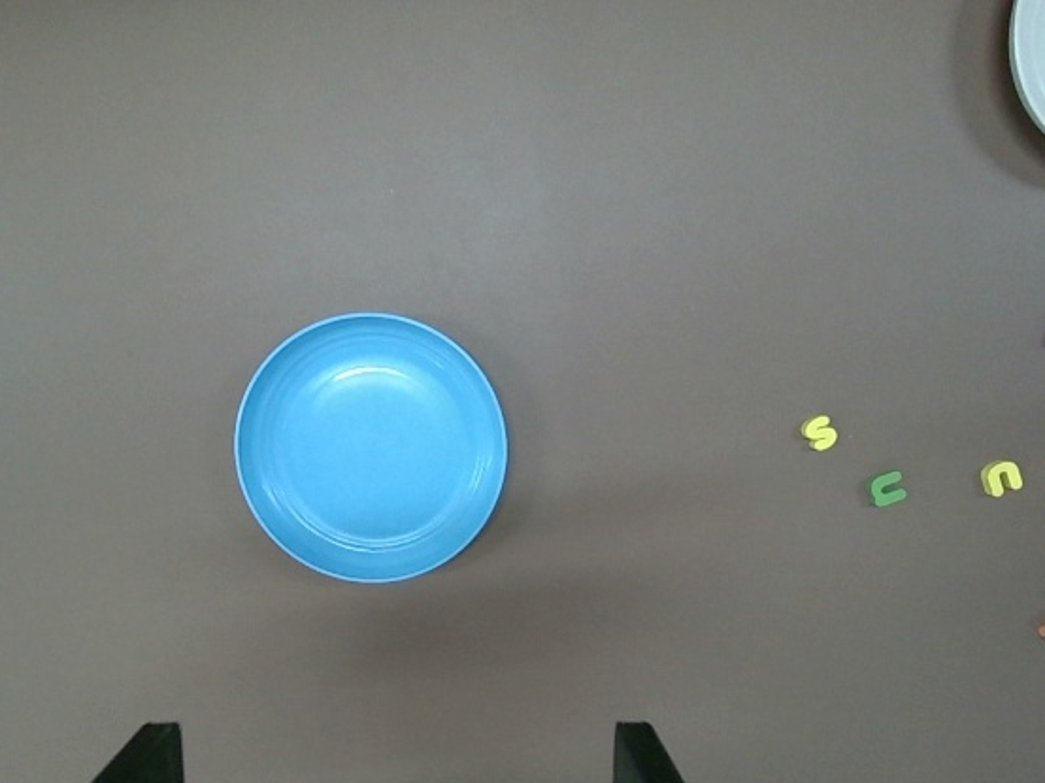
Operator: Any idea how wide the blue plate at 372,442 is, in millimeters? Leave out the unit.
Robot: 196
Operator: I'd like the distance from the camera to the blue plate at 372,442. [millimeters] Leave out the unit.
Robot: 548
